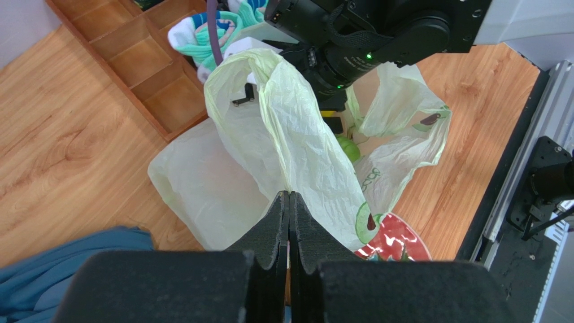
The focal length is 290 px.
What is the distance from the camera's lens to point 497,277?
47.1 centimetres

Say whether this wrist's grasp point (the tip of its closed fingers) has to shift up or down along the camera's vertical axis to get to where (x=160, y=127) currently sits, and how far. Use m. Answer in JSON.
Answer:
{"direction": "up", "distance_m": 0.067}

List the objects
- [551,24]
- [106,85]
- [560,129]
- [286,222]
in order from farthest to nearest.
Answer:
[560,129] → [106,85] → [551,24] → [286,222]

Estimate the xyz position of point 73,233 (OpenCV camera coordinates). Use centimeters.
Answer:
(-27.9, 8.9, 37.0)

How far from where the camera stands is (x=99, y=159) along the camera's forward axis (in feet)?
1.303

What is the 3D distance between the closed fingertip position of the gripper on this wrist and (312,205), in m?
0.025

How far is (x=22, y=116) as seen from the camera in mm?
390

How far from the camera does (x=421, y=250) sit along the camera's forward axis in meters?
0.432

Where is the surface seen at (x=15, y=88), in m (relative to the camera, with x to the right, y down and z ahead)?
(-0.379, -0.104, 0.397)

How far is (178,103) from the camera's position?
0.433 metres

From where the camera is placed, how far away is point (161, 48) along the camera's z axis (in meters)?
0.449

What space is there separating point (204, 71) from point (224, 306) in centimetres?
38.6

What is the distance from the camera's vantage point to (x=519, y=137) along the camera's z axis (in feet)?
1.829

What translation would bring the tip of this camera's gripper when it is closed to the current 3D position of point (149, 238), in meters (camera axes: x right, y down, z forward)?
(-0.182, 0.076, 0.223)

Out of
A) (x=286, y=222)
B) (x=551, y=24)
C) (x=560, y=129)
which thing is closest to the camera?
(x=286, y=222)

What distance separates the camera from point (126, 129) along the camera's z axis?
1.357 feet

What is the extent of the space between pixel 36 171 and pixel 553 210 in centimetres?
81.9

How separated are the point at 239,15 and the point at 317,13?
20.6cm

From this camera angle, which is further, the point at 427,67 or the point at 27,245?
the point at 427,67

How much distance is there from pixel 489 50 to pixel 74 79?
29.46 inches

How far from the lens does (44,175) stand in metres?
0.379

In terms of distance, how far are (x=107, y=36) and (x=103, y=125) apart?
123 mm

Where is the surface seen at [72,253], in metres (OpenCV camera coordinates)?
(-0.248, 0.101, 0.326)

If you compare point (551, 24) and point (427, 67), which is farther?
point (427, 67)

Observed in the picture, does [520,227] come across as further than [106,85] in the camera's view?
Yes

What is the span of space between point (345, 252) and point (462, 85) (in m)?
0.598

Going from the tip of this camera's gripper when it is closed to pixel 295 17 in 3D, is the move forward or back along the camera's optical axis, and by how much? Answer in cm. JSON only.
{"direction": "forward", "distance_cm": 8.7}
